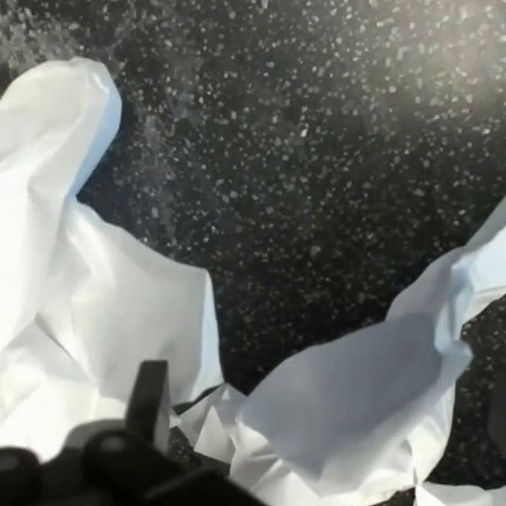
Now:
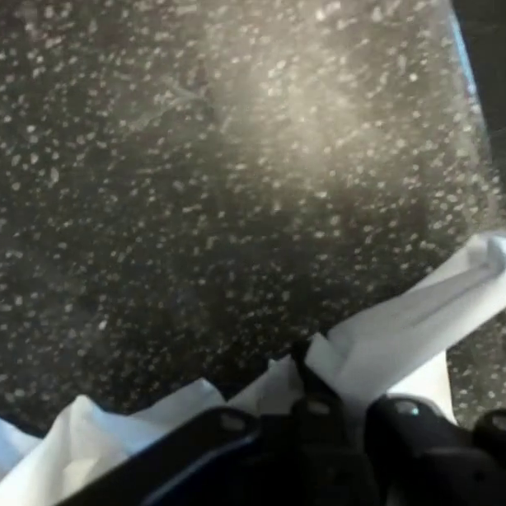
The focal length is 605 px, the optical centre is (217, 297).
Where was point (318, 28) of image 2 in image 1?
out of view
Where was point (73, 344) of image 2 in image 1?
[279, 151]
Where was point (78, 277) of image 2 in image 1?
[284, 91]
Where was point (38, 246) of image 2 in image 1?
[250, 66]
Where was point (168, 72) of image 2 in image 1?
out of view
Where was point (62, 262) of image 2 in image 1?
[270, 79]
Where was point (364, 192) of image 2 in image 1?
out of view
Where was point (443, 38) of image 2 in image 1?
out of view
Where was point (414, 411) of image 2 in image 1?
on the gripper
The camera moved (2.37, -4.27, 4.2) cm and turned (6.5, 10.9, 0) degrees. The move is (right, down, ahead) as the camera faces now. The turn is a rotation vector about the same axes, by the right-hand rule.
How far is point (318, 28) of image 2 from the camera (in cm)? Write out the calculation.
In image 1: out of view, so can't triangulate
Depth ≈ 17.0 cm
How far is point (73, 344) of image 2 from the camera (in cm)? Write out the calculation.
In image 1: (279, 151)
Lens distortion: small
With the camera's turn undone = (279, 151) rotated by (-6.5, -10.9, 0) degrees = (163, 222)
Parallax in y = 222 - 344 = -122 px
Pixels from centre = 222 - 297 = -75 px
Depth = (focal length × move down - pixels from centre × move ahead) / parallax = (605 × (-4.27) - (-75) × 4.2) / (-122) = (-2583.35 - (-315)) / (-122) = -2268.35 / (-122) = 18.6 cm
